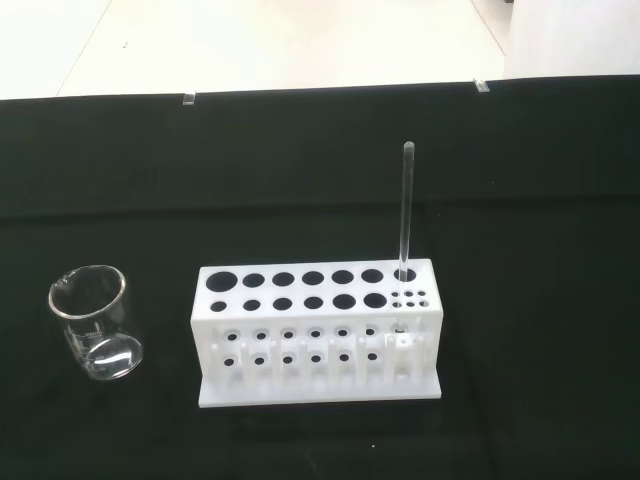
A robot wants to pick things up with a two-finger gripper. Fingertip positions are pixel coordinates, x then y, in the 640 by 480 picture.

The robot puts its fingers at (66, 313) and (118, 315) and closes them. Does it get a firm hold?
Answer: No

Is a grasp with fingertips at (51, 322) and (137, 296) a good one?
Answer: Yes

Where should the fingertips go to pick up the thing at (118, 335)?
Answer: [[46, 327], [141, 292]]

